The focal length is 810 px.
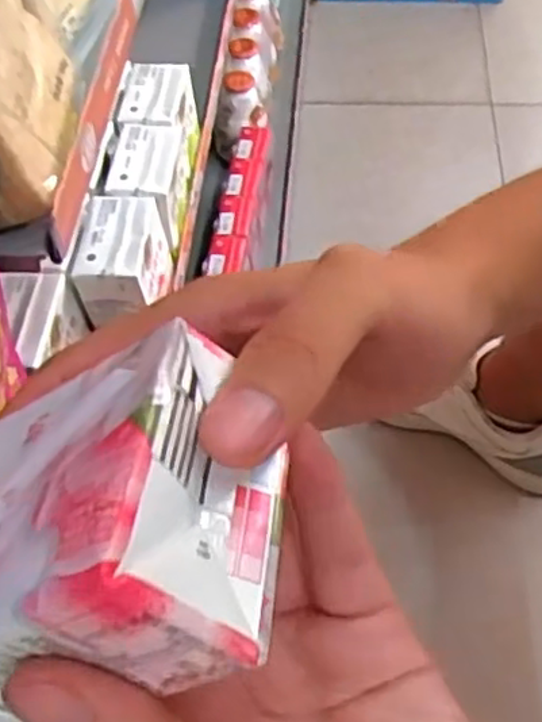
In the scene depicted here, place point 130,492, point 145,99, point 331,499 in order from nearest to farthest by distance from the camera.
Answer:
point 130,492, point 331,499, point 145,99

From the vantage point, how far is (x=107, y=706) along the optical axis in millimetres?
173

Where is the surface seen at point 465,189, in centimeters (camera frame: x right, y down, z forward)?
(27.2, -23.9, 109.5)

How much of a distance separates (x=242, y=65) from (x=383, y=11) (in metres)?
0.521

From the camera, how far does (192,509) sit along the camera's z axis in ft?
0.576

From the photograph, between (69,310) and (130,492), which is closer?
(130,492)

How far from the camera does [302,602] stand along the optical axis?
0.245 metres

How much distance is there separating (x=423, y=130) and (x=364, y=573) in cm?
100.8

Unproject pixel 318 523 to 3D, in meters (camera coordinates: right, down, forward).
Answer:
(0.013, 0.041, 0.221)

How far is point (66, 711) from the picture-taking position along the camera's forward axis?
170mm

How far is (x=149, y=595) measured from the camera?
155 millimetres

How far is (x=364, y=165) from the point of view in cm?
110.5

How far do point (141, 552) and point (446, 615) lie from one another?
26.86 inches

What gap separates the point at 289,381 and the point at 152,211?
37.1 centimetres

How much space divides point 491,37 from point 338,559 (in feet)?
3.985

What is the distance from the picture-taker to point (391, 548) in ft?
2.630

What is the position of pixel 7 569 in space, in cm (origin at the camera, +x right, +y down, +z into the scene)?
(-5.0, 3.9, 17.3)

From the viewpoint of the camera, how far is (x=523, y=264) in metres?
0.258

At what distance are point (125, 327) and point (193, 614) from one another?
10.5 cm

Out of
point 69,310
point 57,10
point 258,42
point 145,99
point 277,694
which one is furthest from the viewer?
point 258,42

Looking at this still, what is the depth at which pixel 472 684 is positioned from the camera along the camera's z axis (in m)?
0.757

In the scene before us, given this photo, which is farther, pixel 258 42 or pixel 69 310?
pixel 258 42

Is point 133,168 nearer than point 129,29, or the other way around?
point 129,29
